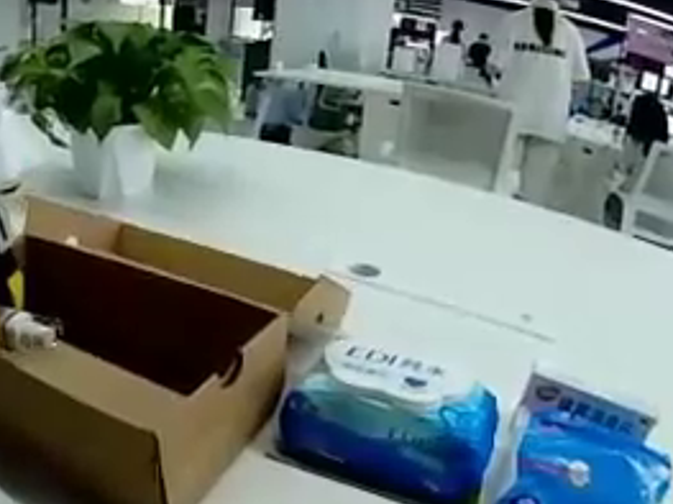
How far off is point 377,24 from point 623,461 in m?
5.633

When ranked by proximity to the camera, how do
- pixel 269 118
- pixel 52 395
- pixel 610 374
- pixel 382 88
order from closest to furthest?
pixel 52 395 < pixel 610 374 < pixel 382 88 < pixel 269 118

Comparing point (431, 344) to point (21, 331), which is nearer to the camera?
point (21, 331)

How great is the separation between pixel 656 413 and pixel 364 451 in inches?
9.67

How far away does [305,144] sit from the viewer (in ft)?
14.747

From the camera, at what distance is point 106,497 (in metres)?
0.288

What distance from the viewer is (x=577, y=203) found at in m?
2.875

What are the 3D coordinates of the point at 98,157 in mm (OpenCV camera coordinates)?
(-376, -160, 800)

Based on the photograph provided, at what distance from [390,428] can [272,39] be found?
5561 millimetres

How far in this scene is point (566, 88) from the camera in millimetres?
2603

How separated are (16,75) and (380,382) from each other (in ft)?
2.361

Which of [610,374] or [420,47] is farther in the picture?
[420,47]

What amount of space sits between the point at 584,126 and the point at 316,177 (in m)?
2.943

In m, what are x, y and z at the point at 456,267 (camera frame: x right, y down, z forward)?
(0.168, 0.020, 0.744)

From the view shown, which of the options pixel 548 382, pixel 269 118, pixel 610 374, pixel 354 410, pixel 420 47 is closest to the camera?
pixel 354 410

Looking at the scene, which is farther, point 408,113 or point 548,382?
point 408,113

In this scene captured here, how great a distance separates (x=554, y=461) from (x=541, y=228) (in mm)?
732

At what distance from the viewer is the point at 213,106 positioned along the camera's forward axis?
82.5 centimetres

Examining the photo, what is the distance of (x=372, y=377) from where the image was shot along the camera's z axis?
1.185 ft

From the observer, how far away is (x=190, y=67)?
79.9cm

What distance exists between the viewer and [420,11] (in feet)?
19.397

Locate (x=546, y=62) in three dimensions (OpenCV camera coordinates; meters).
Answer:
(1.091, -0.999, 2.546)

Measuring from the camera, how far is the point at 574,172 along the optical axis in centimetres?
283.6
